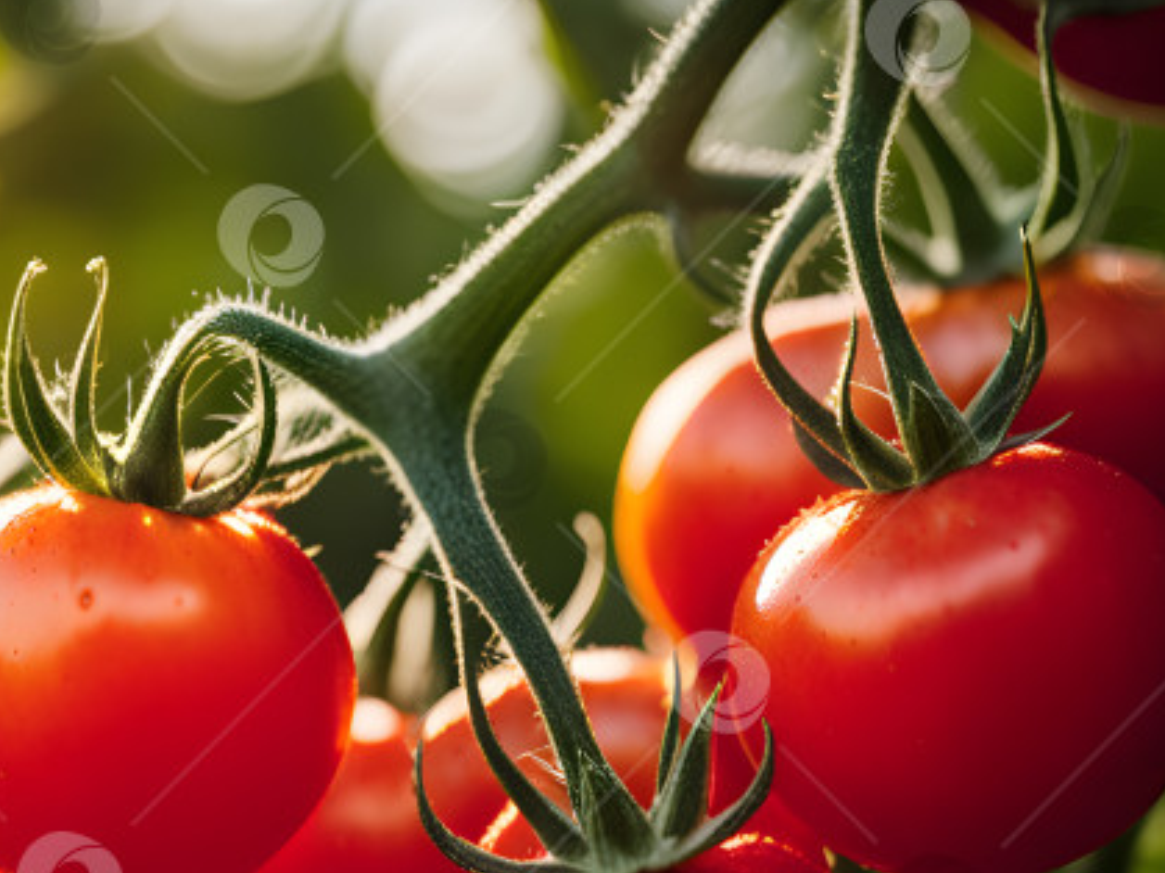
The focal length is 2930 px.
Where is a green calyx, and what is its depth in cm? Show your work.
Pixel: (599, 799)
Edges: (418, 799), (766, 799)
Size in pixels = 766 - 418 = 348 px
Actual size: about 2.3 cm
Distance = focal length * actual size / size in pixels = 2930 * 2.3 / 348 = 19.4 cm
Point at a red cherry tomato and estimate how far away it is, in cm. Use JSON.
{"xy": [1085, 379], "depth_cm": 20.7}
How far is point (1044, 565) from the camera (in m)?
0.185
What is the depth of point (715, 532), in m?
0.212
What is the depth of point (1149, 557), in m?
0.187
